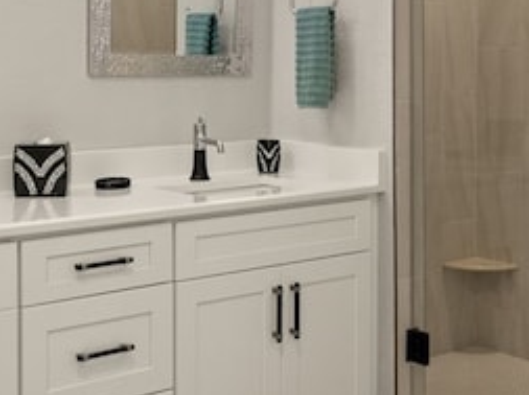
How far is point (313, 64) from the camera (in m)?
3.307
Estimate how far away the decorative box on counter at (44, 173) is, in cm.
291.6
